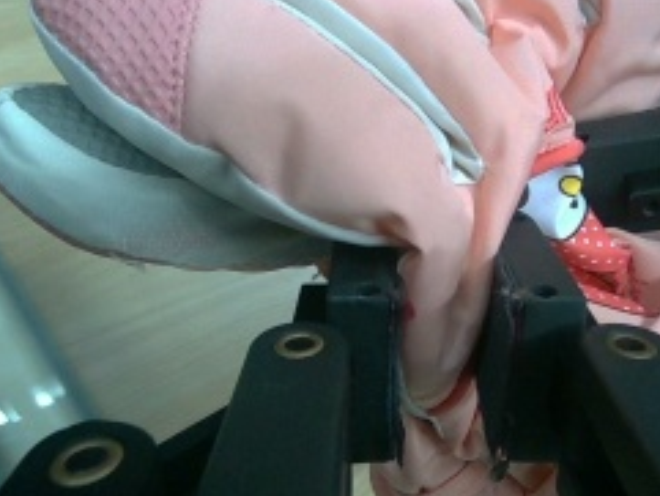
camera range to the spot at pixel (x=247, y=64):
7 centimetres
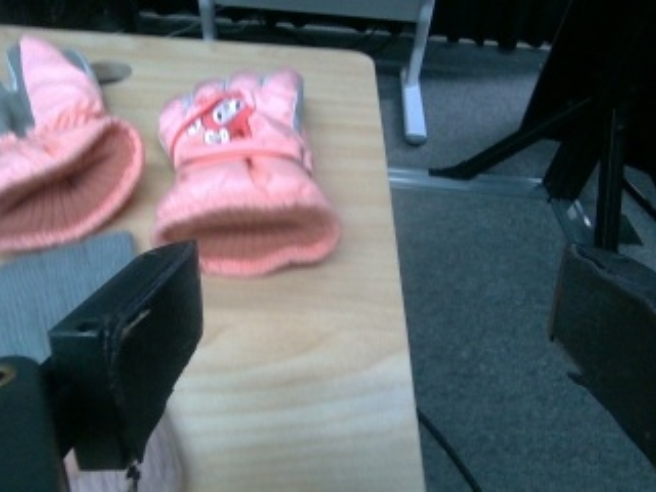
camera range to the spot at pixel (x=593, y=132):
112 centimetres
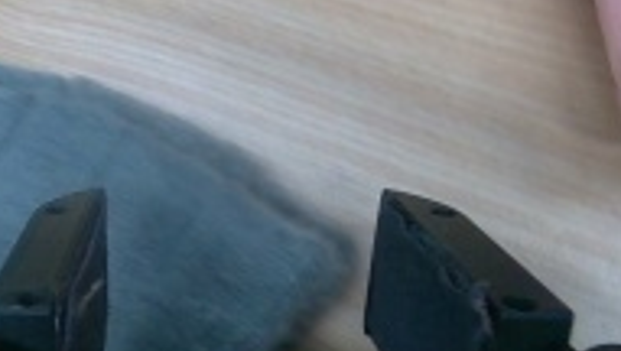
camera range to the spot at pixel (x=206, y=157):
15 centimetres
